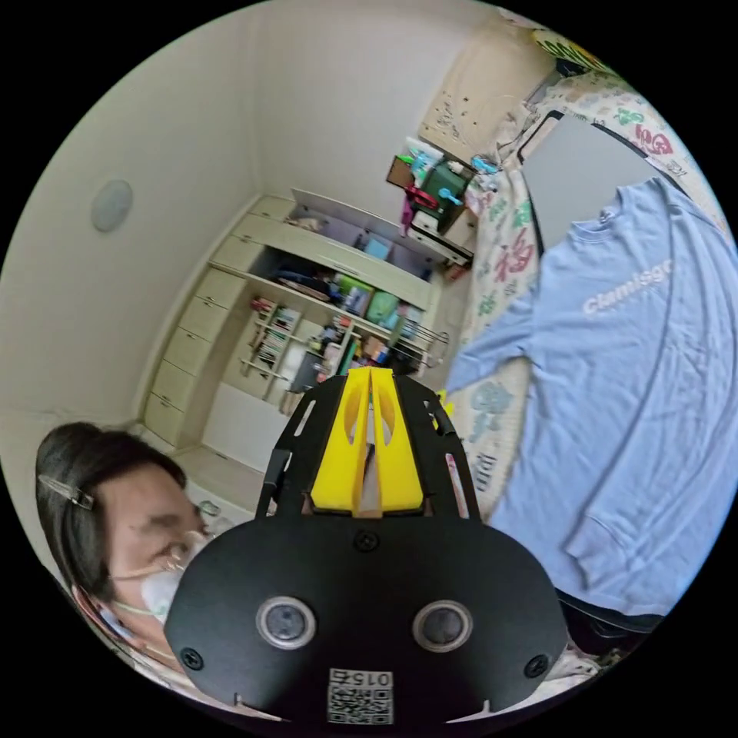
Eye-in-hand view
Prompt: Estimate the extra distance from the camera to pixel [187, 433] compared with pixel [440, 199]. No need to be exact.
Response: 2 ft

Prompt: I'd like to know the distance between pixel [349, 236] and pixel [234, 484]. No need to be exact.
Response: 12 ft

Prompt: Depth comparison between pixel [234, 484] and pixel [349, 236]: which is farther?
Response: Pixel [349, 236]

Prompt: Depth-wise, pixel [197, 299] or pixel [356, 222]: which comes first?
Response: Pixel [197, 299]

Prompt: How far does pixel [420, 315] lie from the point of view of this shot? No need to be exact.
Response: 9 ft

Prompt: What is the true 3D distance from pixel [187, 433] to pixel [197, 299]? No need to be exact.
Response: 6 ft

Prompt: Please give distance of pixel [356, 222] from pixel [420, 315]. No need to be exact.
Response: 5 ft

